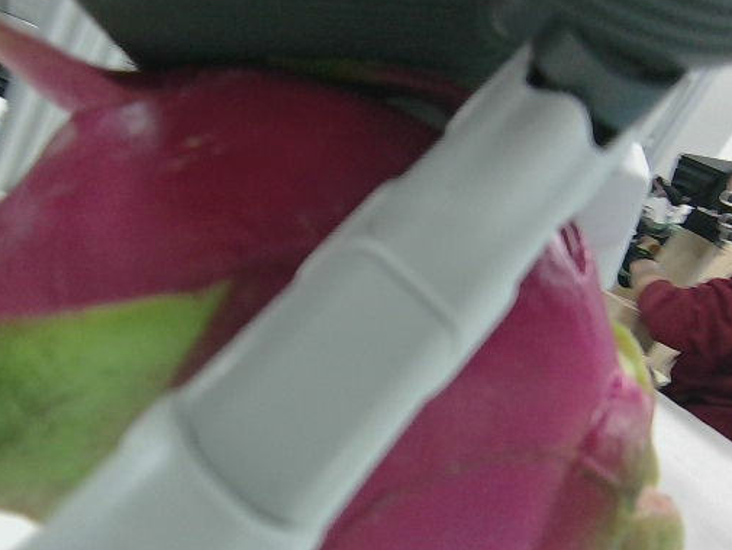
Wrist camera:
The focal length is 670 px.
The range from the camera to the fruit at (457,427) is 3.8 inches.
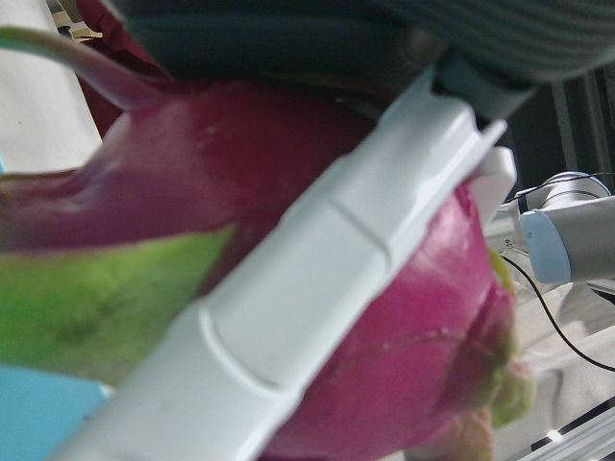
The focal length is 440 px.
The range from the camera to the pink dragon fruit at (403,337) is 3.6 inches.
